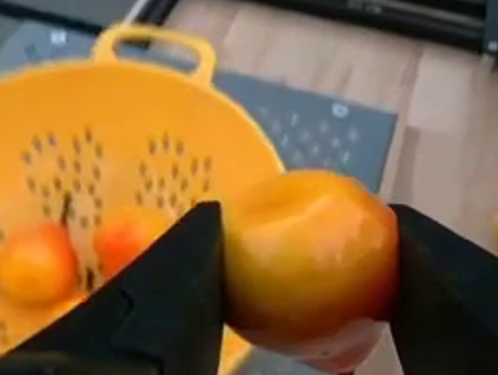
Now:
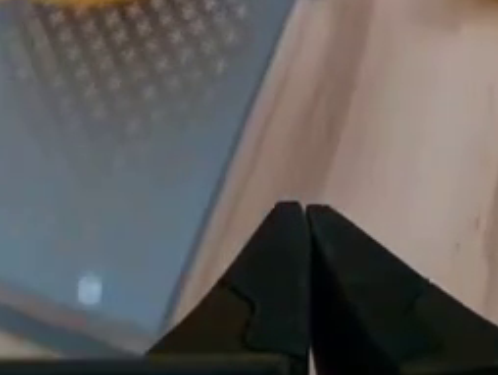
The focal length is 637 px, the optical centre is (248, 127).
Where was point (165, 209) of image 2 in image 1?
out of view
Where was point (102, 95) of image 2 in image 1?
out of view
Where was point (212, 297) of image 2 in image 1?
on the gripper
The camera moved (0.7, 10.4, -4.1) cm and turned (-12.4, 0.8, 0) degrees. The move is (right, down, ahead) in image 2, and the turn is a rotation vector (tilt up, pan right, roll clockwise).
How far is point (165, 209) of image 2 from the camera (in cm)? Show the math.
Match in image 1: out of view, so can't triangulate
Depth ≈ 24.2 cm
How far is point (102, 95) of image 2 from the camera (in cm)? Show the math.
Match in image 1: out of view, so can't triangulate
Depth ≈ 27.0 cm
